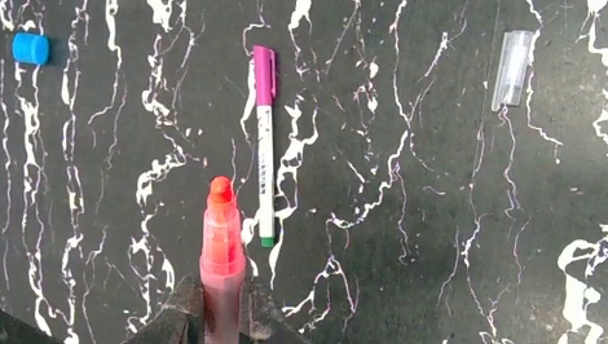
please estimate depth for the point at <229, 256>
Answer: 129 mm or so.
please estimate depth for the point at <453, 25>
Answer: 349 mm or so.
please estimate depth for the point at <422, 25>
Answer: 357 mm or so.
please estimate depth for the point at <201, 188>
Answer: 437 mm or so.
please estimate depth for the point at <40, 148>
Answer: 520 mm or so.
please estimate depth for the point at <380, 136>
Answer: 371 mm or so.
